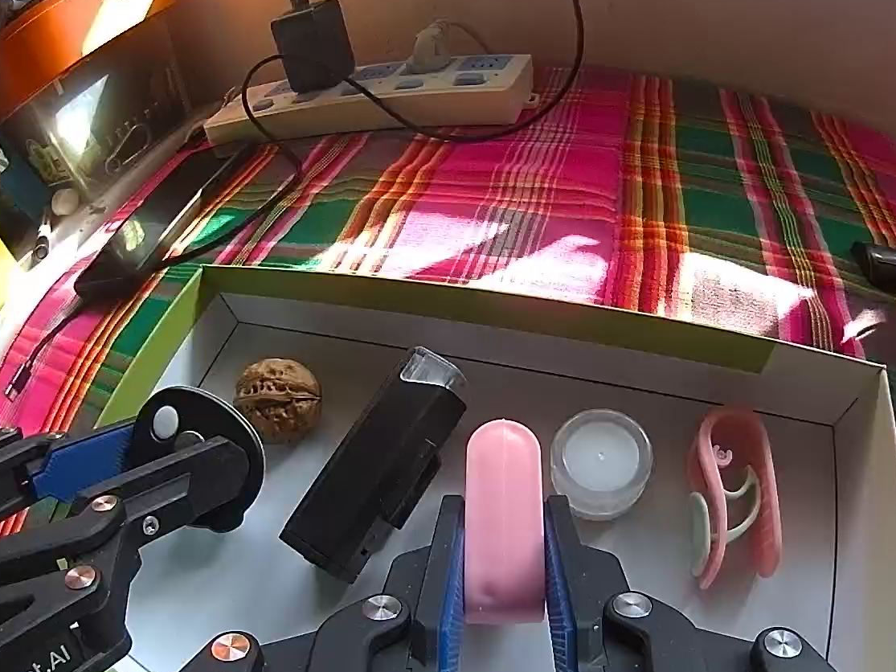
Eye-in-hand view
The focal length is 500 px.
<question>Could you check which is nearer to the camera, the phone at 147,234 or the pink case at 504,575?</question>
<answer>The pink case.</answer>
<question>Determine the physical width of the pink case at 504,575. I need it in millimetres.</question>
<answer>About 17 millimetres.</answer>
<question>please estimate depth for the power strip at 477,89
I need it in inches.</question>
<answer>About 10.1 inches.</answer>
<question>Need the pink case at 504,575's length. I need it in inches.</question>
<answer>About 1.8 inches.</answer>
